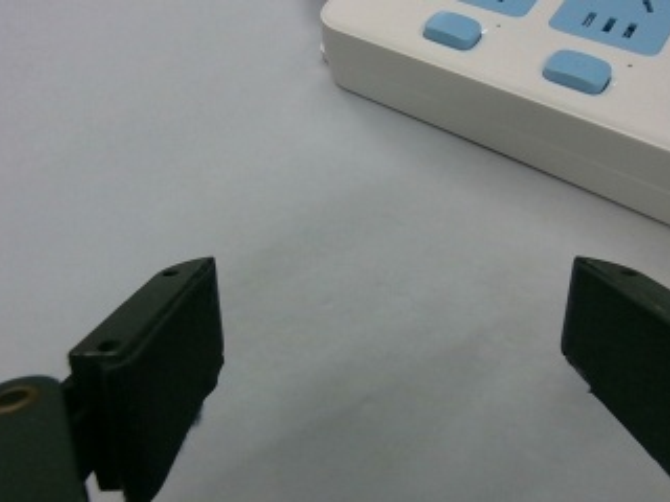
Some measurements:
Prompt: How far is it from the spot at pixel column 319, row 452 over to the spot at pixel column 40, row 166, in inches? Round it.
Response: 6

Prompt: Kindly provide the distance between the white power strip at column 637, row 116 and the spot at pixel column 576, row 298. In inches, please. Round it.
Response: 3

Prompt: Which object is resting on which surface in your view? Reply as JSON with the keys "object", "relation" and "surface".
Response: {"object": "white power strip", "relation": "on", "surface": "pale grey-white surface"}

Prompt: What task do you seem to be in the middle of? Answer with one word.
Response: Reaching

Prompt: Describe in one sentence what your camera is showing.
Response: Two dark gripper fingers are open above a plain pale surface, with part of a white power strip with blue switches in the upper right.

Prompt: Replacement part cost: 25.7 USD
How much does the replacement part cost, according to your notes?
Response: The replacement part costs 25.7 USD.

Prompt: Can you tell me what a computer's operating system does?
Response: An operating system manages a computer's hardware and lets other programs run on it.

